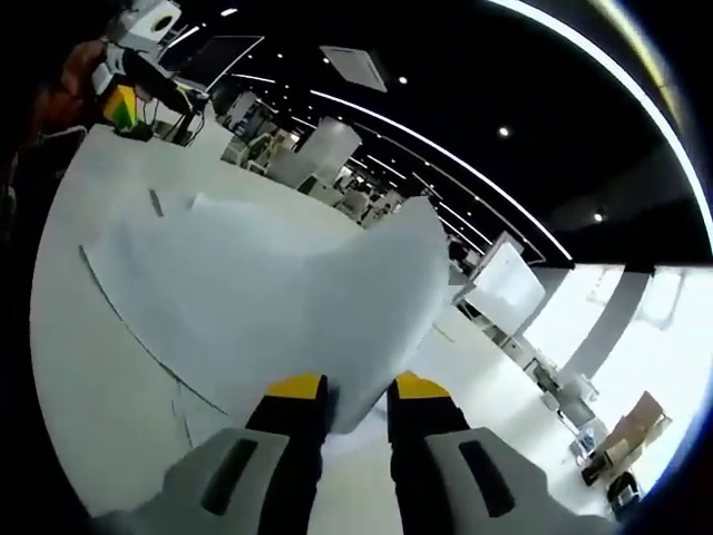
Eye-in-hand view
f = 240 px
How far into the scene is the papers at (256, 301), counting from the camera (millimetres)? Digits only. 190
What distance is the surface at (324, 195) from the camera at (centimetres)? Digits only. 371.8
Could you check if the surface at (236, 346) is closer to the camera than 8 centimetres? no
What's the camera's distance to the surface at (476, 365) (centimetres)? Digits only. 46.8
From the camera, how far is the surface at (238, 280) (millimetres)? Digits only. 197
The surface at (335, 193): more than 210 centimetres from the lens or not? yes
